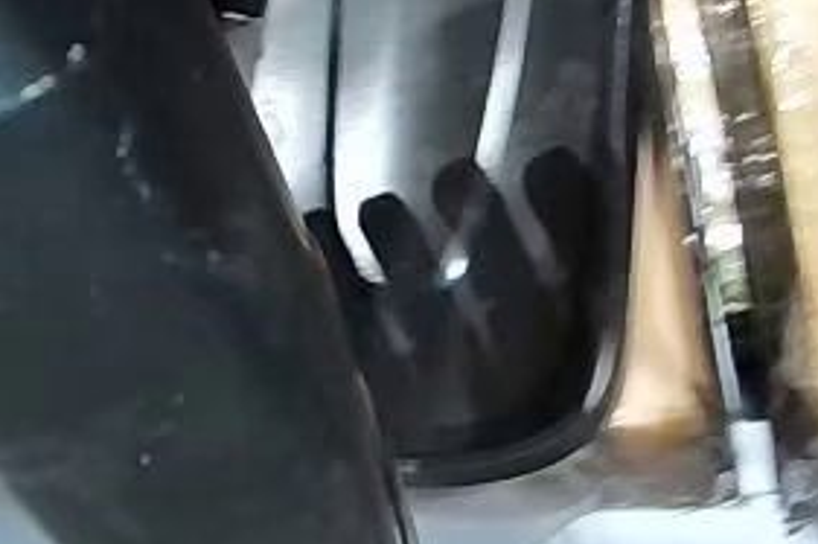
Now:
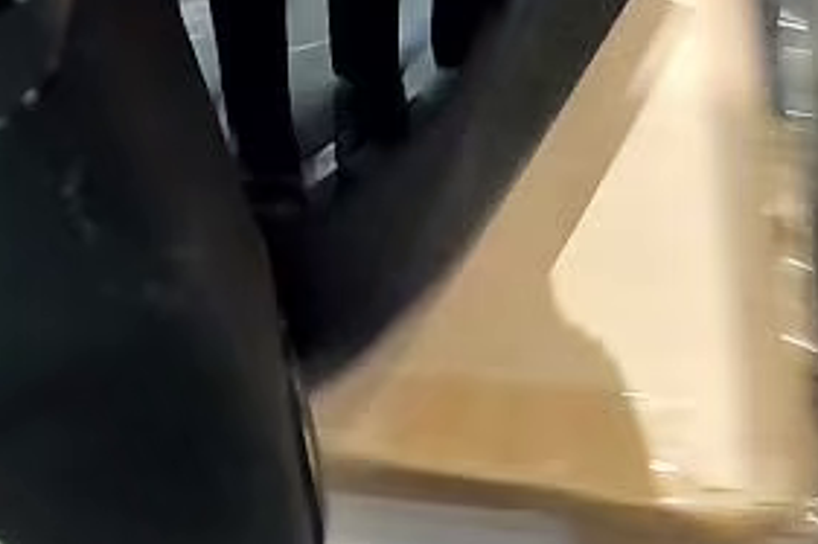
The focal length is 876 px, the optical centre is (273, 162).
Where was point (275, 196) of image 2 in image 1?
moved
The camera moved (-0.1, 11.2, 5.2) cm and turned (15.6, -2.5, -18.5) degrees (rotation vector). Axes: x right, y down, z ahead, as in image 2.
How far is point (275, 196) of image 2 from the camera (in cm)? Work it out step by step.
Same point in image 1: it moved, so can't triangulate
Estimated depth ~ 8.4 cm
